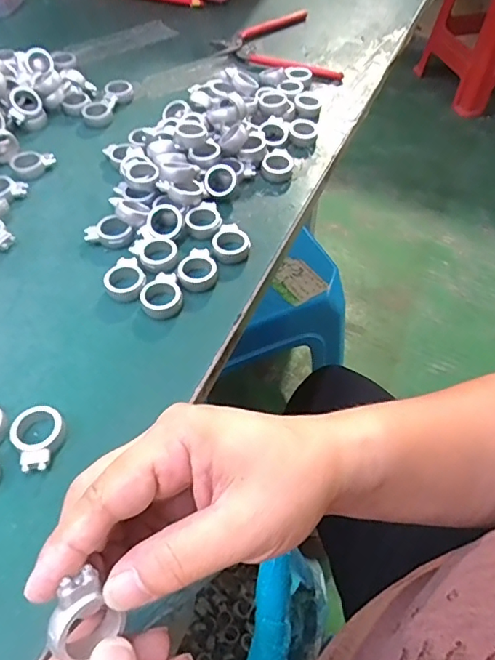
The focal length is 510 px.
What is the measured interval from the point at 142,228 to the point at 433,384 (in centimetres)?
94.2

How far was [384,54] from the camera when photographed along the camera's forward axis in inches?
20.48

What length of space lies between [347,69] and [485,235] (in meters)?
1.07

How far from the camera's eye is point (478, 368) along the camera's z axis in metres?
1.17

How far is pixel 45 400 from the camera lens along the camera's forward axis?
29.1 cm

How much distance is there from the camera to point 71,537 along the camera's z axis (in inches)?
7.20

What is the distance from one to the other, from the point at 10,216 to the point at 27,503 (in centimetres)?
22.3

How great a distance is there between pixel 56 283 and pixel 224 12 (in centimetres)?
43.1

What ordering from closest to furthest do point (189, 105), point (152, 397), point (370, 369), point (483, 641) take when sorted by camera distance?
1. point (483, 641)
2. point (152, 397)
3. point (189, 105)
4. point (370, 369)

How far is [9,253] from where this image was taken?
36.1cm

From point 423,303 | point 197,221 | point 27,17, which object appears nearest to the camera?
point 197,221

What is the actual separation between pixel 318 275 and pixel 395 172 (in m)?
1.02

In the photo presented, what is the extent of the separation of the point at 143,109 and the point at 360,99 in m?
0.21

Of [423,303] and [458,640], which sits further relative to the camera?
[423,303]

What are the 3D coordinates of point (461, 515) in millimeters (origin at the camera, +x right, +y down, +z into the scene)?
(118, 102, 276)

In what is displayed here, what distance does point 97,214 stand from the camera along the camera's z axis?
38.0 centimetres

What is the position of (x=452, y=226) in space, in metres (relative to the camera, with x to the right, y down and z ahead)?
(0.590, -0.298, 1.425)

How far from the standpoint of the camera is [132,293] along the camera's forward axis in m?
0.33

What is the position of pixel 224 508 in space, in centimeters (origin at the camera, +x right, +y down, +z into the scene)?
(-0.8, 6.5, 18.6)

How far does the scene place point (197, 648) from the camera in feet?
1.19

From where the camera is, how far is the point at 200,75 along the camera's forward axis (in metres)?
0.50

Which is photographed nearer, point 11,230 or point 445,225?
point 11,230

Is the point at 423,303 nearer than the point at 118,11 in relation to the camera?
No
